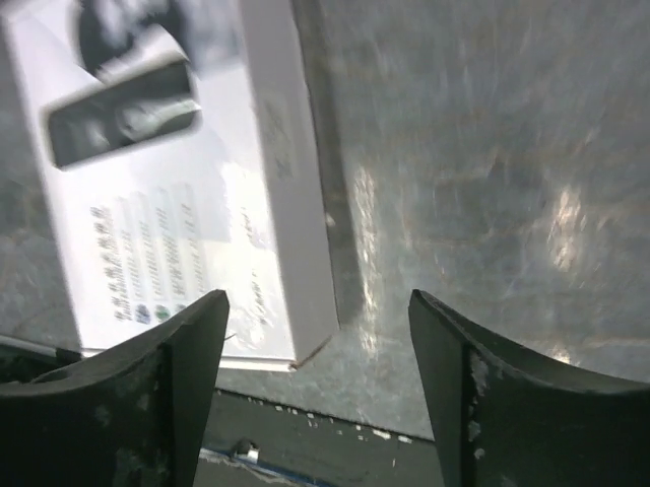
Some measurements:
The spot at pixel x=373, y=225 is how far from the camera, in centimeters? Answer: 26.2
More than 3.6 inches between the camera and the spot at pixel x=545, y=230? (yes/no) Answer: yes
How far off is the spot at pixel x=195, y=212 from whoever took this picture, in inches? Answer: 9.7
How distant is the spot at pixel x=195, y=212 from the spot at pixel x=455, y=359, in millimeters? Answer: 190
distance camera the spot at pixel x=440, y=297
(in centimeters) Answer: 25.0
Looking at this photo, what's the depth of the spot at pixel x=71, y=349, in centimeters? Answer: 44.0
